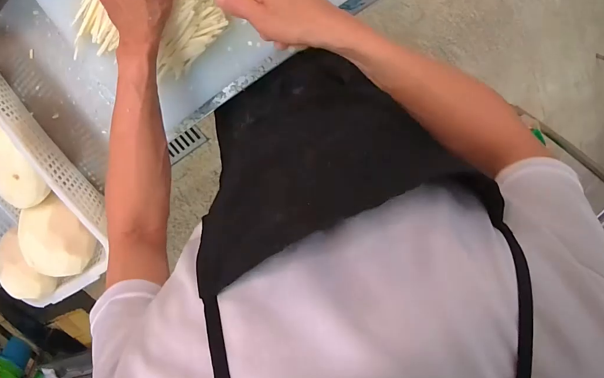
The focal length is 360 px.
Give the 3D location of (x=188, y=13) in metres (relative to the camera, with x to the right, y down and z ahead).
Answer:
(-0.135, -0.207, 0.380)

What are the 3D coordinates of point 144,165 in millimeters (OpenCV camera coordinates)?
(-172, -22, 369)

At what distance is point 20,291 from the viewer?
1.704 ft

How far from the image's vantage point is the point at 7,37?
41.7cm

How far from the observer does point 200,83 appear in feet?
1.516

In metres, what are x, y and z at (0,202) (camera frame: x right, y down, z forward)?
(-0.639, 0.062, 0.580)

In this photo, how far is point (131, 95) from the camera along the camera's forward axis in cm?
35.4

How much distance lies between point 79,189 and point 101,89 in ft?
0.547

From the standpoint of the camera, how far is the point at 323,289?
0.215m

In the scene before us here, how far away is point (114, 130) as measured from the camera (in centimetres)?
36.6

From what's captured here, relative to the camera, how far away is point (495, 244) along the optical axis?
20.4 centimetres

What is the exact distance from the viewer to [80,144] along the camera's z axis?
0.524 m

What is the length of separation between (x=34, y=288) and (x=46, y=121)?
1.056ft

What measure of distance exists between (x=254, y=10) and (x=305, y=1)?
5.2 cm

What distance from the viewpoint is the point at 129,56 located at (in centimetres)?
34.8
